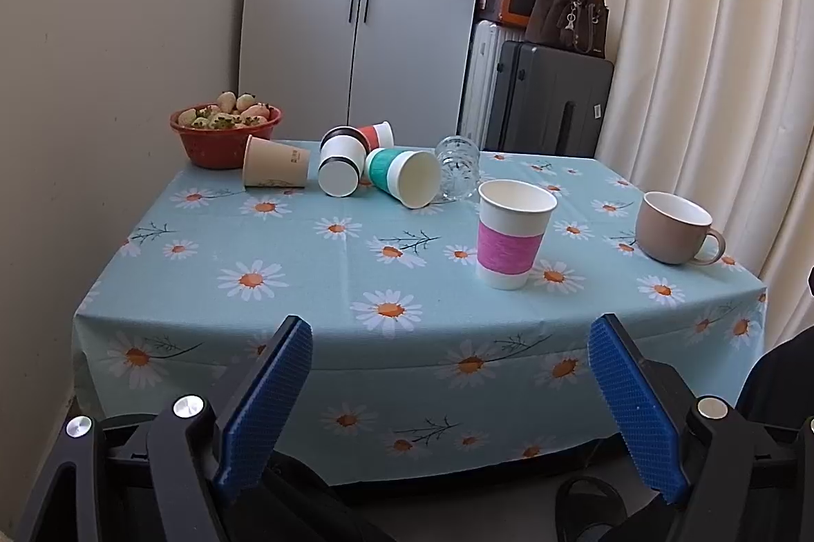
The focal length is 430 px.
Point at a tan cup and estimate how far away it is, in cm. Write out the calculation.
Location: (274, 163)
Edges: (273, 188), (278, 142)
Span in pixels = √((278 − 273)² + (188 − 142)²) = 46 px
Actual span ≈ 6.0 cm
Depth = focal length × actual span / span in pixels = 430 × 6.0 / 46 = 56.1 cm
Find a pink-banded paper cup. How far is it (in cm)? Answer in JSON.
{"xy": [512, 233], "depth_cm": 37.5}
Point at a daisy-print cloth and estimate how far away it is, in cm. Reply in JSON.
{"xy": [314, 259], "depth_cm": 40.4}
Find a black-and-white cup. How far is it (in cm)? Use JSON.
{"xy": [341, 161], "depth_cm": 52.5}
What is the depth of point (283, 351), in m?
0.091
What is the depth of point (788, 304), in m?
0.788
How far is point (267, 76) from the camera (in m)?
1.650
